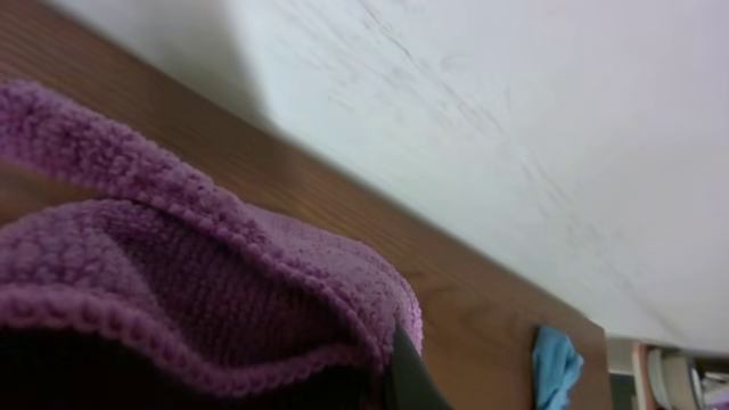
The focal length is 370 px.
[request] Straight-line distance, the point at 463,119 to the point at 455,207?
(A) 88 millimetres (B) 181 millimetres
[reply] B
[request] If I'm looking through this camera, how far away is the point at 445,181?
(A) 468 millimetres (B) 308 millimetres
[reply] A
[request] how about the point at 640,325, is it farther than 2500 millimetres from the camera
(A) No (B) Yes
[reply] A
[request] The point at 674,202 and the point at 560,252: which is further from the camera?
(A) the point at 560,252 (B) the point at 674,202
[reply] A
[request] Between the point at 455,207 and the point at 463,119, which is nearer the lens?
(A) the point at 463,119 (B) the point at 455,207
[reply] A
